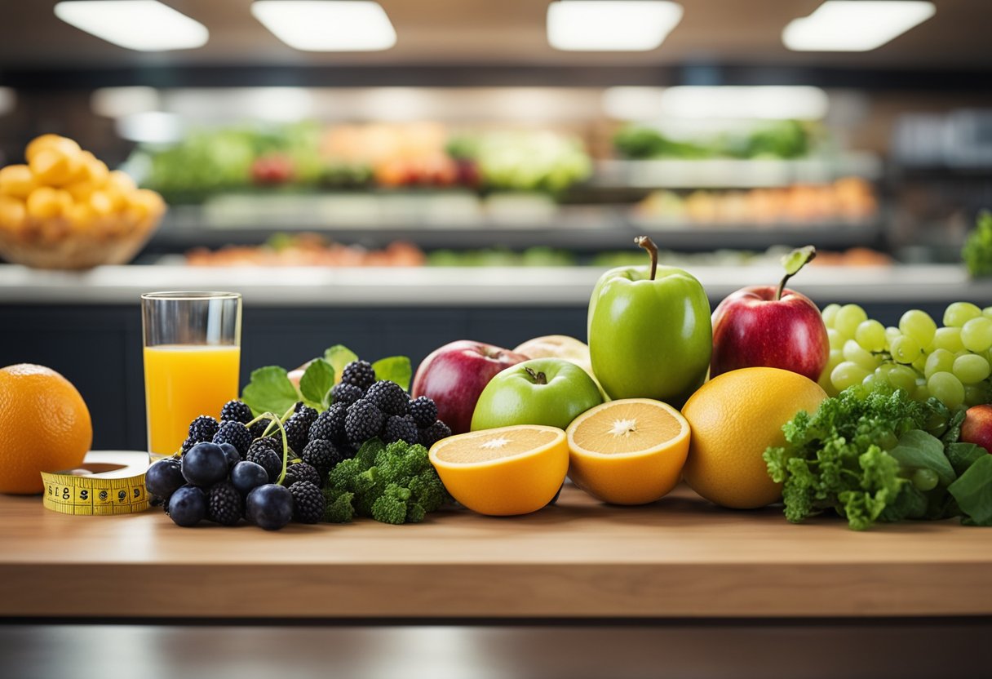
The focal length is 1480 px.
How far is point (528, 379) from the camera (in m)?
0.966
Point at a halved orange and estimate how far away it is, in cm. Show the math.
Location: (503, 468)
Opposite edges: (437, 471), (568, 464)
Size in pixels = sqrt((568 - 437)^2 + (471 - 464)^2) = 131 px
Physical size ≈ 7.9 cm
Distance from the camera = focal length * physical size / size in pixels = 1480 * 7.9 / 131 = 89.3 cm
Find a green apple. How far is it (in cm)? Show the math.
Location: (650, 331)
Opposite edges: (639, 237), (657, 399)
Size in pixels = sqrt((657 - 639)^2 + (399 - 237)^2) = 163 px
Physical size ≈ 10.8 cm
Distance from the camera = focal length * physical size / size in pixels = 1480 * 10.8 / 163 = 98.1 cm
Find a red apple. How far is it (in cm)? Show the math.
Location: (771, 328)
Opposite edges: (713, 344), (820, 315)
Size in pixels = sqrt((820 - 713)^2 + (344 - 315)^2) = 111 px
Physical size ≈ 7.4 cm
Distance from the camera = focal length * physical size / size in pixels = 1480 * 7.4 / 111 = 98.7 cm
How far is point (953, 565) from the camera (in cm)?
81.8
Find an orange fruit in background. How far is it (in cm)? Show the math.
Location: (742, 432)
Opposite edges: (706, 499), (777, 368)
Size in pixels = sqrt((777 - 706)^2 + (499 - 368)^2) = 149 px
Physical size ≈ 9.2 cm
Distance from the camera = focal length * physical size / size in pixels = 1480 * 9.2 / 149 = 91.4 cm
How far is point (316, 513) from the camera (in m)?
0.889
